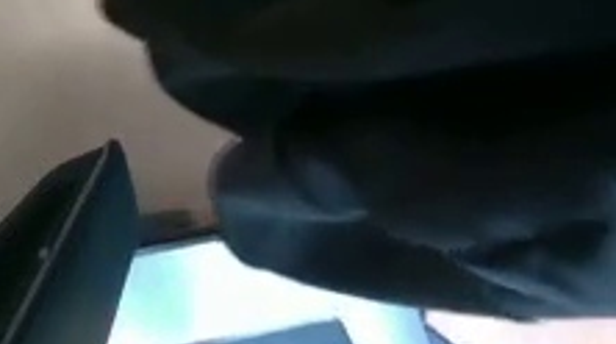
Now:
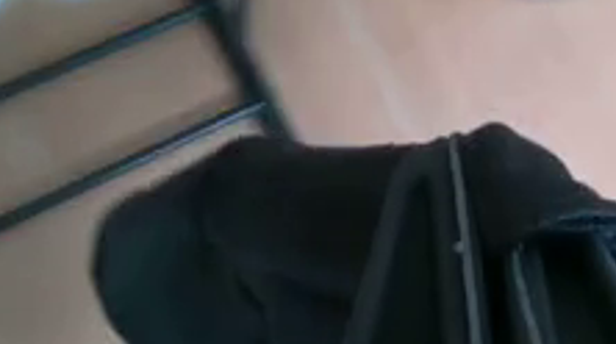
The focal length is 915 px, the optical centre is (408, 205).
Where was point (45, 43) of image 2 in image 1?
out of view
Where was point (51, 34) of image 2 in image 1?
out of view
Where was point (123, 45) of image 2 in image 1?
out of view
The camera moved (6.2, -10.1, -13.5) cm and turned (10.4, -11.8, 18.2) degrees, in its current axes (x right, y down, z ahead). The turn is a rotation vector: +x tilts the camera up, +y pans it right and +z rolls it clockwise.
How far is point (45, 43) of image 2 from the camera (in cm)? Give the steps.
Same point in image 1: out of view, so can't triangulate
Estimated depth: about 128.7 cm
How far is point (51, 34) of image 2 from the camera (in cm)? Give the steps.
Same point in image 1: out of view, so can't triangulate
Estimated depth: about 129.1 cm
